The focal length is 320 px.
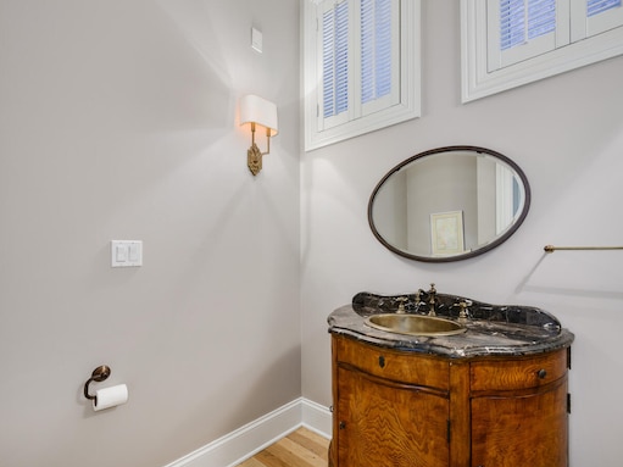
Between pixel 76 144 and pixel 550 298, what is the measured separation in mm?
2194

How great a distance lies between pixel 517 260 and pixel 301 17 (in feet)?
7.49

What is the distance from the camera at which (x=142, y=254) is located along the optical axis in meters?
1.60

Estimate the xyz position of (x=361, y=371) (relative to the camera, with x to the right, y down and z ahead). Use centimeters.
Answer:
(22, 60, 136)

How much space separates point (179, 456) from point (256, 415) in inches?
19.6

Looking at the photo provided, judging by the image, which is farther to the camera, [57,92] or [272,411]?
[272,411]

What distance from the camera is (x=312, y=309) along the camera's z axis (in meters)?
2.31

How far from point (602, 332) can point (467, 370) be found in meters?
0.67

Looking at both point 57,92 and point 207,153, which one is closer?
point 57,92

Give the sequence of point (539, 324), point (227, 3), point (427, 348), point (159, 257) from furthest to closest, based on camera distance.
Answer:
point (227, 3) > point (159, 257) > point (539, 324) > point (427, 348)

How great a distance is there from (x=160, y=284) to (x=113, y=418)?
2.05 ft

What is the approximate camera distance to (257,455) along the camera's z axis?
1.99 metres

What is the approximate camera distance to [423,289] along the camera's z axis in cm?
176

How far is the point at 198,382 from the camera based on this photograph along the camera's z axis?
179 centimetres

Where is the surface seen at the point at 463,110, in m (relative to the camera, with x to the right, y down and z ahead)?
(0.82, -0.65, 1.66)

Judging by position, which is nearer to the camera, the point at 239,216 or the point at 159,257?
the point at 159,257

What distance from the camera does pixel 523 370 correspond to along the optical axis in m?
1.09

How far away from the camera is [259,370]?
209 cm

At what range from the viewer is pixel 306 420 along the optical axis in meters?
2.29

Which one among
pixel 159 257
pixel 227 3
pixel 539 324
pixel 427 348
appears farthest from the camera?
pixel 227 3

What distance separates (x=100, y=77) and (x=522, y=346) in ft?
6.83

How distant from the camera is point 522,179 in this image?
4.72ft

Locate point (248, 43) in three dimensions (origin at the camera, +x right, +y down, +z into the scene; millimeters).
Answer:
(-402, -1227, 2117)
